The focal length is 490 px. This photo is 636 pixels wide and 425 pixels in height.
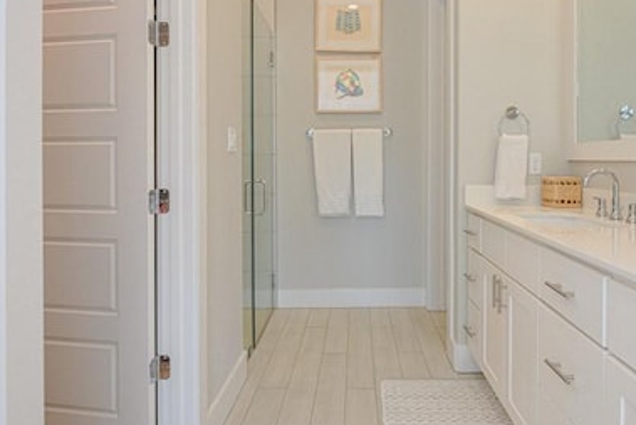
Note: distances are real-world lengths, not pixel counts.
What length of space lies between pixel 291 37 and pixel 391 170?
46.2 inches

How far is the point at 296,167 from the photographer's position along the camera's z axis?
138 inches

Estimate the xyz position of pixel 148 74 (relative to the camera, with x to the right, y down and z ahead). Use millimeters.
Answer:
(-531, -440, 1575)

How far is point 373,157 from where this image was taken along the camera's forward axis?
338 cm

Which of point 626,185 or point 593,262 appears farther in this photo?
point 626,185

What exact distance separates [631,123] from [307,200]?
2176 mm

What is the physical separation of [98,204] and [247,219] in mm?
1102

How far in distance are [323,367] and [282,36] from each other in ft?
7.15

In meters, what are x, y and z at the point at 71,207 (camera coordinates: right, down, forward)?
(-0.79, -0.02, 1.67)

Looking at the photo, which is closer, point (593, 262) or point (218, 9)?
point (593, 262)

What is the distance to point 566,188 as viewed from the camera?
2159mm

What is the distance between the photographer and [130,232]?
5.33 ft

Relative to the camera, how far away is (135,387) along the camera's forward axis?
1.69 metres

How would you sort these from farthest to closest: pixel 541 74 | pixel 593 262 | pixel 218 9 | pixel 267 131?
pixel 267 131 > pixel 541 74 > pixel 218 9 > pixel 593 262

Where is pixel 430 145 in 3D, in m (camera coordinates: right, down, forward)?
(0.79, -0.47, 3.38)

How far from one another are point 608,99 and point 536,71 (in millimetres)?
437

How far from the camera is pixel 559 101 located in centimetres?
229

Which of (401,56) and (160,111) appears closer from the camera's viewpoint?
(160,111)

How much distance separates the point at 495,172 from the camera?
231cm

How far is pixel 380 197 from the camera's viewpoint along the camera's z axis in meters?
3.42

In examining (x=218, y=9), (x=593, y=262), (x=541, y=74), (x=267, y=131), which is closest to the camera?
(x=593, y=262)

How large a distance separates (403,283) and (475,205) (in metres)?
1.32

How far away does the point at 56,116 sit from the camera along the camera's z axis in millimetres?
1650
